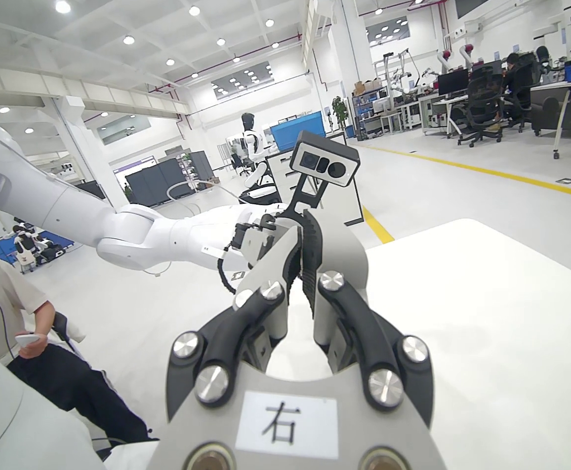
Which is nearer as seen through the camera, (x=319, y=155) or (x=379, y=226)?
(x=319, y=155)

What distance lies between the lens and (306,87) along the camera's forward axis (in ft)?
19.93

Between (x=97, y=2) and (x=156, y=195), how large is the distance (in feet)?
11.47

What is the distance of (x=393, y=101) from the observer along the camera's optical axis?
5.30 m

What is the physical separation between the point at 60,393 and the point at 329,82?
7310 millimetres

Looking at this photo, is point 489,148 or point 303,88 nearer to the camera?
point 489,148

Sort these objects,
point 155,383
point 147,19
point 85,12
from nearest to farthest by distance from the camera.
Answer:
point 155,383 < point 85,12 < point 147,19

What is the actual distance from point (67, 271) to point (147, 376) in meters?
4.04

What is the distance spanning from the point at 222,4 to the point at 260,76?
1945 mm

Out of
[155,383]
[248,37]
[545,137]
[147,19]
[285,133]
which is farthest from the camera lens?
[248,37]

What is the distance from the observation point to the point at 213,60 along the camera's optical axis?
19.458ft

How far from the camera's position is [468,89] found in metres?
3.15

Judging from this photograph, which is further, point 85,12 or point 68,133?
point 68,133

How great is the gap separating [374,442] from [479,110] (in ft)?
15.73

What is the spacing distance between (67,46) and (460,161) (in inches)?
283.11

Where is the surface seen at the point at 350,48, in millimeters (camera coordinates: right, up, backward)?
(1452, 4108, -4795)

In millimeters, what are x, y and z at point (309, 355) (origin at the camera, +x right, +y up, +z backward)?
(45, -201, -395)

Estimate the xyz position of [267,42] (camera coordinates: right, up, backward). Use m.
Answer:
(-0.448, 5.075, -5.801)

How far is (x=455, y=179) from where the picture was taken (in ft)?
8.19

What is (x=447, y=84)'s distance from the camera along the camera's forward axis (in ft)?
11.82

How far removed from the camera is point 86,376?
79.6cm

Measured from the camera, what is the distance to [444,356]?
306 millimetres

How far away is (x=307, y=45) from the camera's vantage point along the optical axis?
5588mm
